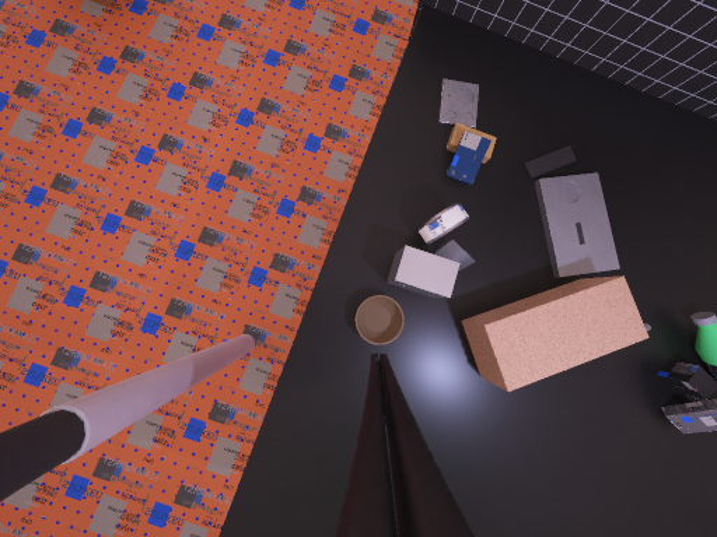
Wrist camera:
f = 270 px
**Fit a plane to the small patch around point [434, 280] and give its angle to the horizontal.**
around 0 degrees

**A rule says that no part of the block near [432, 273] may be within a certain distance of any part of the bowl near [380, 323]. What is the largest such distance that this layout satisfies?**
around 2.6 cm

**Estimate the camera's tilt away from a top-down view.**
around 7 degrees

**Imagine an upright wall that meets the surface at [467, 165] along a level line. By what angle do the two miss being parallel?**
around 68 degrees

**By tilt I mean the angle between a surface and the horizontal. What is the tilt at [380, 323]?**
around 2 degrees

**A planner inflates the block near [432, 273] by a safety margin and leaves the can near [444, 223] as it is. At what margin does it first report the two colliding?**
around 2.7 cm

